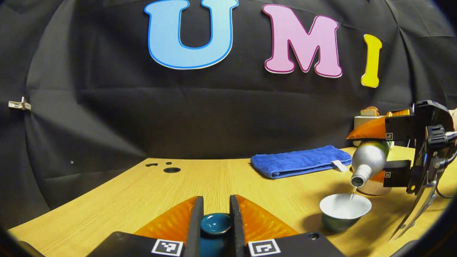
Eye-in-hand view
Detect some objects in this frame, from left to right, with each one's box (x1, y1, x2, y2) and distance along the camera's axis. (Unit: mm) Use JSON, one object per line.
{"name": "blue towel", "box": [251, 146, 352, 179], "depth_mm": 483}
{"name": "pink letter M", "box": [262, 4, 342, 78], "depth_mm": 540}

